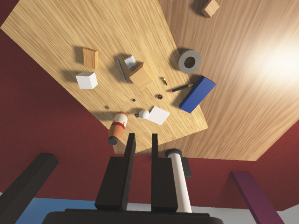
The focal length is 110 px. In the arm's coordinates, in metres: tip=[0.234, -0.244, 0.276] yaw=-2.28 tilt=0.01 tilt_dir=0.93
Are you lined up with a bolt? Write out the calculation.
Bolt: at (163, 79)
Where the gripper would land: (150, 70)
Gap right in the image ≈ 0.044 m
Gap up in the image ≈ -0.027 m
Image right, in the arm's axes = (cos(yaw), sin(yaw)) = (cos(-2.28), sin(-2.28)) = (-0.651, -0.759)
Image up, in the arm's axes = (-sin(yaw), cos(yaw)) = (0.759, -0.651)
Move = gap right × image right + gap up × image up = 0.044 × (-0.651, -0.759) + (-0.027) × (0.759, -0.651) = (-0.049, -0.016) m
Goal = tip + move = (0.234, -0.244) + (-0.049, -0.016) = (0.185, -0.260) m
Distance to move = √((-0.049)² + (-0.016)²) = 0.052 m
Lined up (within 0.02 m)? 0.052 ≥ 0.02, so no
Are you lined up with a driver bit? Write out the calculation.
Driver bit: at (121, 69)
Where the gripper would land: (150, 70)
Gap right in the image ≈ -0.092 m
Gap up in the image ≈ 0.004 m
Image right, in the arm's axes = (cos(yaw), sin(yaw)) = (cos(-2.28), sin(-2.28)) = (-0.651, -0.759)
Image up, in the arm's axes = (-sin(yaw), cos(yaw)) = (0.759, -0.651)
Move = gap right × image right + gap up × image up = -0.092 × (-0.651, -0.759) + 0.004 × (0.759, -0.651) = (0.063, 0.067) m
Goal = tip + move = (0.234, -0.244) + (0.063, 0.067) = (0.297, -0.177) m
Distance to move = √(0.063² + 0.067²) = 0.092 m
Lined up (within 0.02 m)? 0.092 ≥ 0.02, so no
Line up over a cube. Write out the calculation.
Cube: at (130, 61)
Where the gripper would land: (150, 70)
Gap right in the image ≈ -0.057 m
Gap up in the image ≈ 0.031 m
Image right, in the arm's axes = (cos(yaw), sin(yaw)) = (cos(-2.28), sin(-2.28)) = (-0.651, -0.759)
Image up, in the arm's axes = (-sin(yaw), cos(yaw)) = (0.759, -0.651)
Move = gap right × image right + gap up × image up = -0.057 × (-0.651, -0.759) + 0.031 × (0.759, -0.651) = (0.061, 0.023) m
Goal = tip + move = (0.234, -0.244) + (0.061, 0.023) = (0.295, -0.221) m
Distance to move = √(0.061² + 0.023²) = 0.065 m
Lined up to begin with (within 0.02 m)? 0.065 ≥ 0.02, so no
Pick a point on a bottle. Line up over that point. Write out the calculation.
Bottle: at (117, 127)
Where the gripper would land: (150, 70)
Gap right in the image ≈ -0.111 m
Gap up in the image ≈ -0.165 m
Image right, in the arm's axes = (cos(yaw), sin(yaw)) = (cos(-2.28), sin(-2.28)) = (-0.651, -0.759)
Image up, in the arm's axes = (-sin(yaw), cos(yaw)) = (0.759, -0.651)
Move = gap right × image right + gap up × image up = -0.111 × (-0.651, -0.759) + (-0.165) × (0.759, -0.651) = (-0.053, 0.192) m
Goal = tip + move = (0.234, -0.244) + (-0.053, 0.192) = (0.181, -0.052) m
Distance to move = √((-0.053)² + 0.192²) = 0.199 m
Lined up to begin with (within 0.02 m)? 0.199 ≥ 0.02, so no
